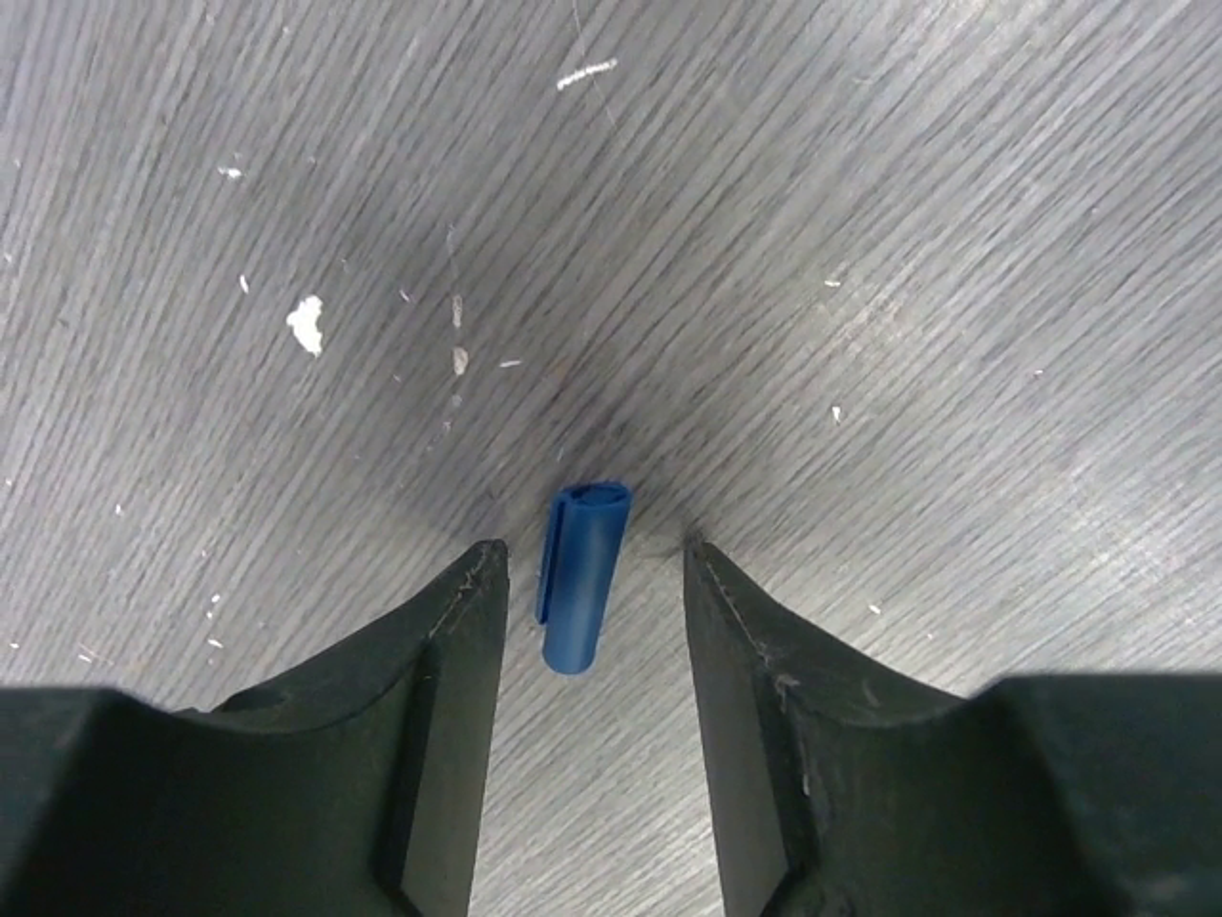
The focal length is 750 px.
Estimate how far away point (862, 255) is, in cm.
12.2
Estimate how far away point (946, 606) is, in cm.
15.0
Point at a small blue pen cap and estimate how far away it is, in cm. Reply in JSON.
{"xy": [587, 524], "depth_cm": 14.0}
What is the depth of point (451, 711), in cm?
9.2
